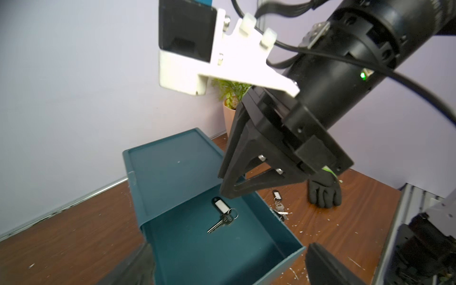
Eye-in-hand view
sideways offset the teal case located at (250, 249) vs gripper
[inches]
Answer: 1.5in to the right
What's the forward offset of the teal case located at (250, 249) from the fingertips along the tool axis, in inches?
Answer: approx. 4.4in
